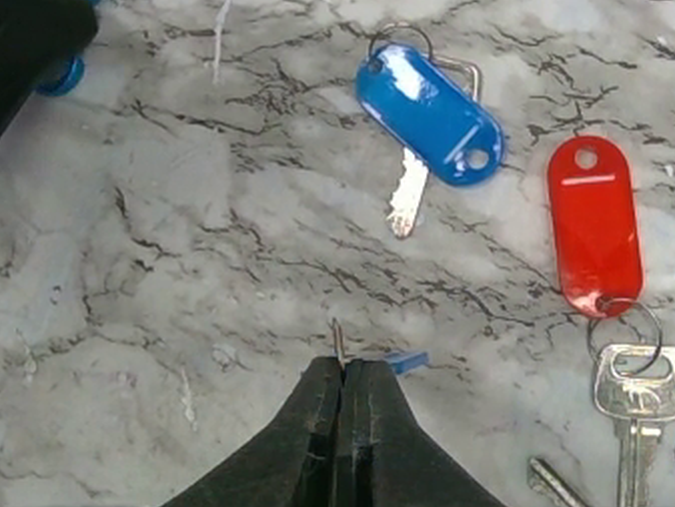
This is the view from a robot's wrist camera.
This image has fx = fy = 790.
Splitting the image with a vertical line between the glossy blue-tagged key located at 405,91 and the red-tagged key located at 591,193, is the glossy blue-tagged key located at 405,91 in the right or left part?
=> Left
Suppose the image is cut down the middle and the two halves trade places. Would the red-tagged key located at 591,193 then sit in the left-hand half?
=> Yes
